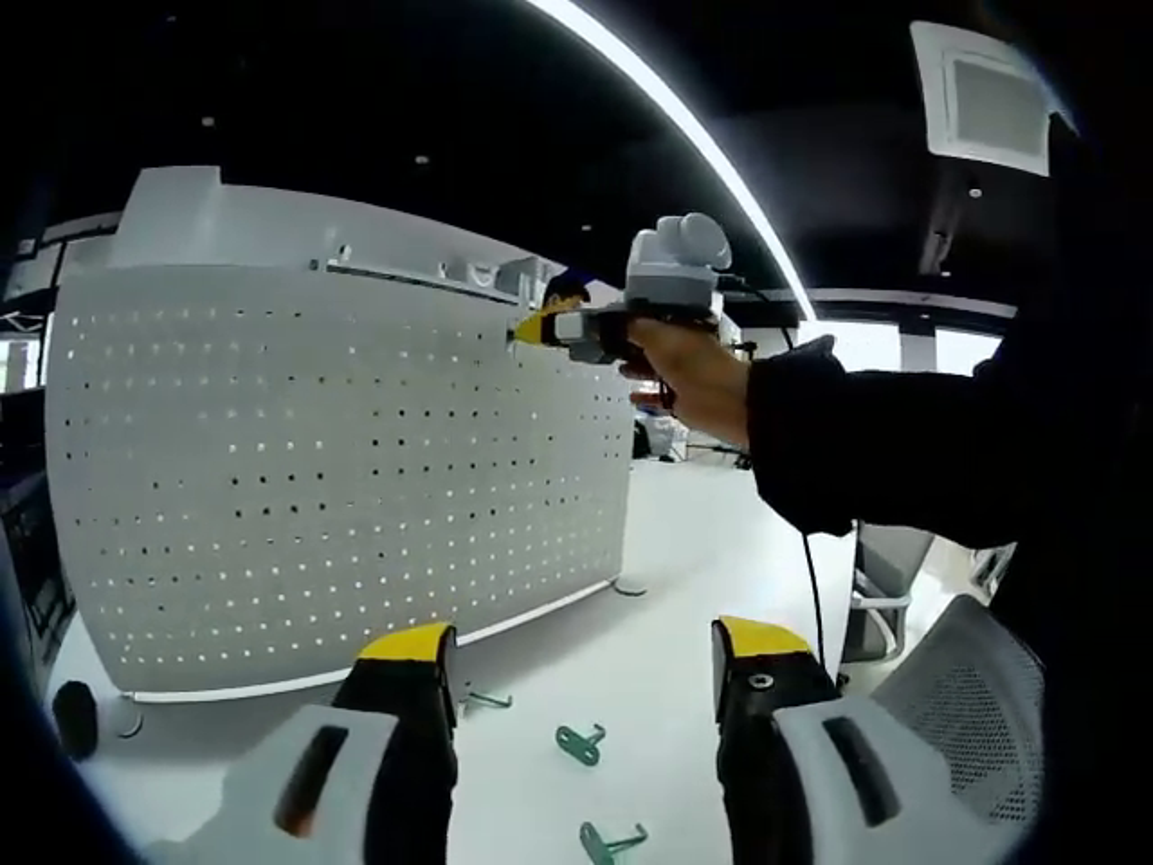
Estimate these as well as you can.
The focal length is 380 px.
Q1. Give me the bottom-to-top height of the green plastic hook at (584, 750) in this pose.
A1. About 2.0 cm.

